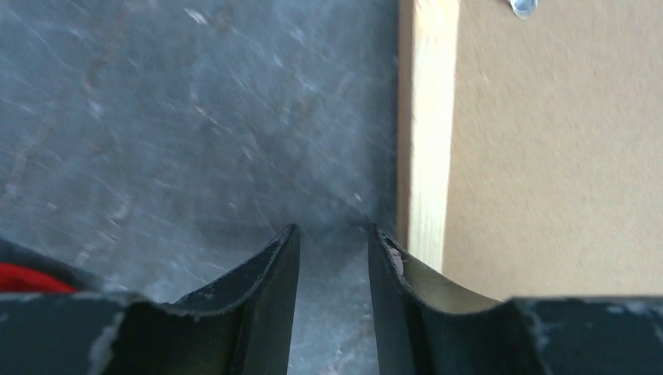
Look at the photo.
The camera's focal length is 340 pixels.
Looking through the camera, point [603, 157] is about 144 mm away.
Out of point [392, 42] and point [538, 308], closest to the camera is point [538, 308].
The picture puts point [408, 334] at a depth of 63 mm.
The camera's distance to point [129, 281] comes out to 156 mm.
